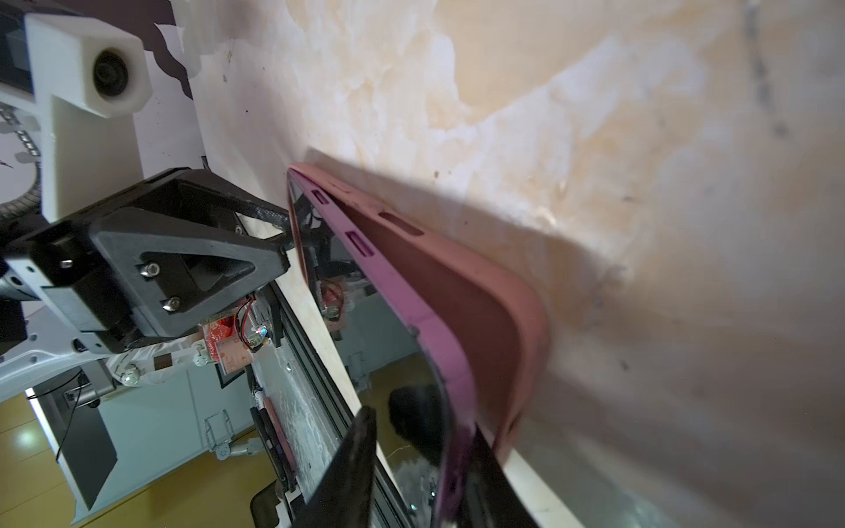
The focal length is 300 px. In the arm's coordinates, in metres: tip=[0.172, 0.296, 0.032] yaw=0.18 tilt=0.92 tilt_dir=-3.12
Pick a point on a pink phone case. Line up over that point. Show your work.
Pink phone case: pixel (356, 243)
Going straight down, the gripper lands at: (453, 386)
Error right in the picture ≈ -0.019 m
Error up in the picture ≈ 0.051 m
Picture right, in the arm's axes = (cos(yaw), sin(yaw)) = (cos(0.18), sin(0.18)) = (0.984, 0.179)
Picture up, in the arm's axes = (-sin(yaw), cos(yaw)) = (-0.179, 0.984)
Move = error right × picture right + error up × picture up = -0.019 × (0.984, 0.179) + 0.051 × (-0.179, 0.984) = (-0.028, 0.047) m
Goal = tip + move = (0.172, 0.296) + (-0.028, 0.047) = (0.144, 0.343) m
Distance to move = √((-0.028)² + 0.047²) = 0.055 m
Already lined up (within 0.02 m)? 0.055 ≥ 0.02, so no
